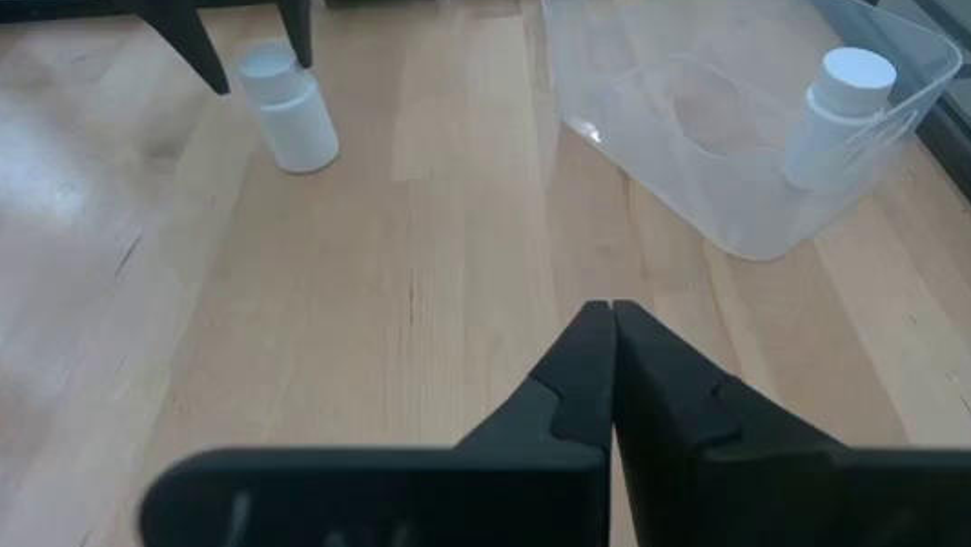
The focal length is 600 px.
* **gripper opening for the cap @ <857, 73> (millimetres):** 34
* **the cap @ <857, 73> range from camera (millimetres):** 297
